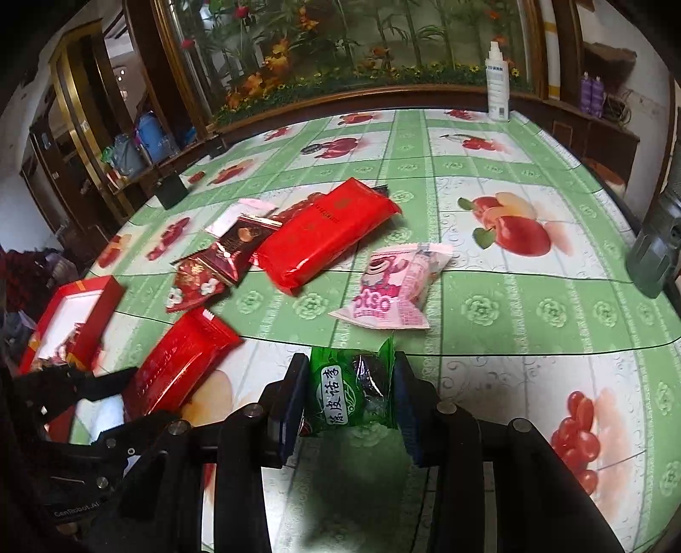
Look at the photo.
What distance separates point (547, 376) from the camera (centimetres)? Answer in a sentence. Measured from the camera, point (547, 376) is 10.1 centimetres away.
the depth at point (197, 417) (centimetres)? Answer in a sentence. The estimated depth of point (197, 417) from the camera is 12.6 centimetres.
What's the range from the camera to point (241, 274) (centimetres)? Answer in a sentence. Seen from the camera, point (241, 274) lies at a depth of 19.4 centimetres.
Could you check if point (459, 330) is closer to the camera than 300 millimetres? yes
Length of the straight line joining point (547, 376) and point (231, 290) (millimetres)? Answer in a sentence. The estimated distance from point (231, 290) to point (547, 376) is 219 millimetres.
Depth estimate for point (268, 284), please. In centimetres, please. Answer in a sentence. Looking through the camera, point (268, 284) is about 18.6 centimetres away.
